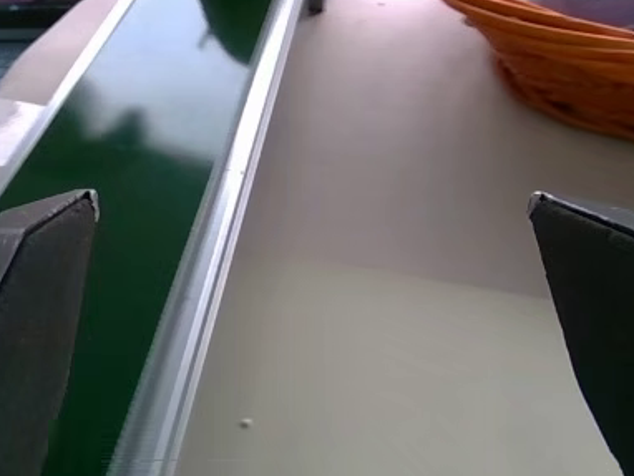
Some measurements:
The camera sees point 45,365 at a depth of 7.9 centimeters.
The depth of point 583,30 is 28.8 centimeters.
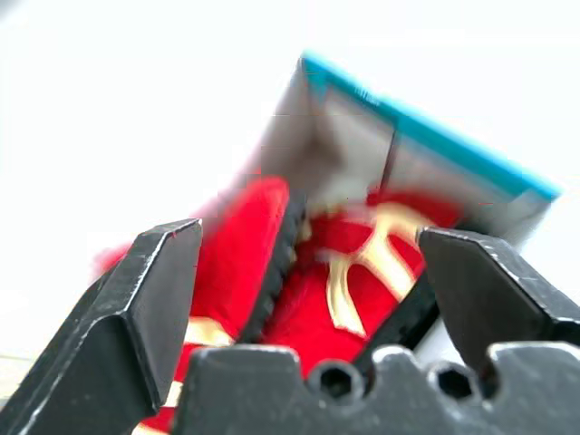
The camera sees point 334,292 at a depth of 15.3 centimeters.
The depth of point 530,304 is 6.1 centimeters.
